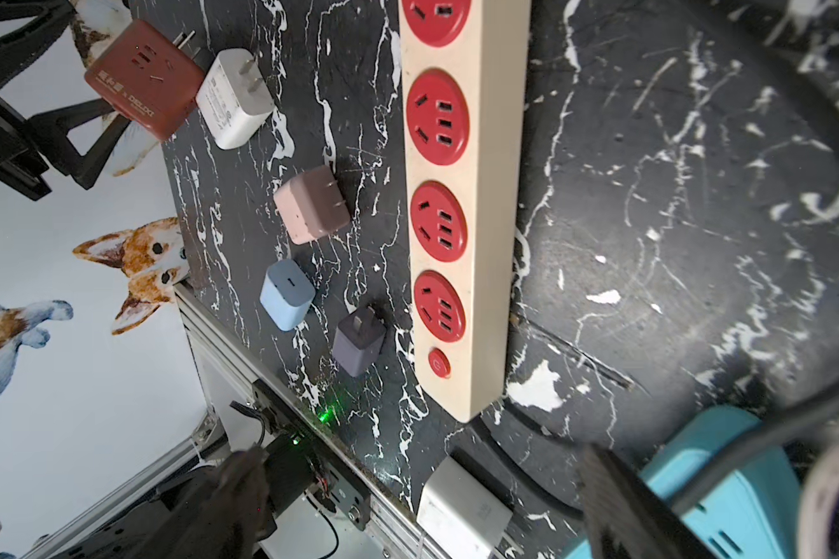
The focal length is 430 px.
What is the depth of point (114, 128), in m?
0.336
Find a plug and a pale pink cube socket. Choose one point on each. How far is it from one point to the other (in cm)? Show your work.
Plug: pixel (234, 96), depth: about 29.2 cm
Pale pink cube socket: pixel (310, 205), depth: about 27.7 cm
Gap across the image: about 8.9 cm
Depth gap = 29.2 - 27.7 = 1.5 cm
Total distance = sqrt(gap across the image^2 + depth gap^2) = sqrt(8.9^2 + 1.5^2) = 9.0 cm
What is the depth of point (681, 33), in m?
0.144
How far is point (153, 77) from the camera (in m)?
0.301
